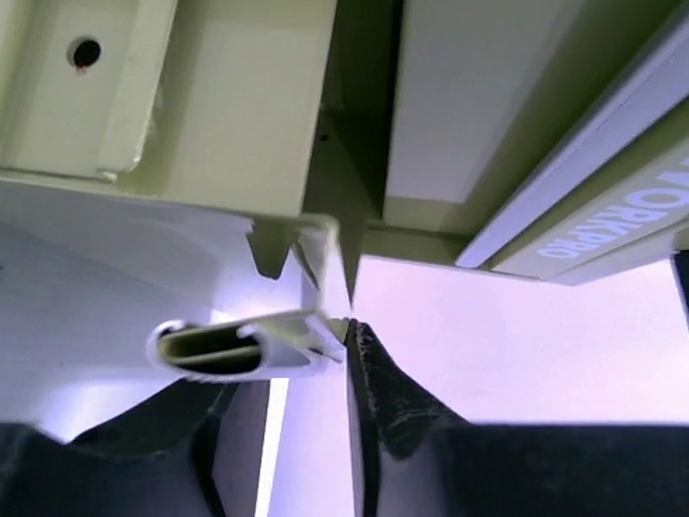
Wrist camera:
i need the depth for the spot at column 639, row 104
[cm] 10.8 centimeters.
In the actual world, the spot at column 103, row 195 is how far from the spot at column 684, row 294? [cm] 21.0 centimeters.
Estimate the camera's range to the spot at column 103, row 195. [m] 0.075 meters.
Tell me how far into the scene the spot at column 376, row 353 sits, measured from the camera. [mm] 115 millimeters.
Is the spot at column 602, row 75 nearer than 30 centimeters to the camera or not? Yep.
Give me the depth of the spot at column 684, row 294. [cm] 20.9 centimeters.
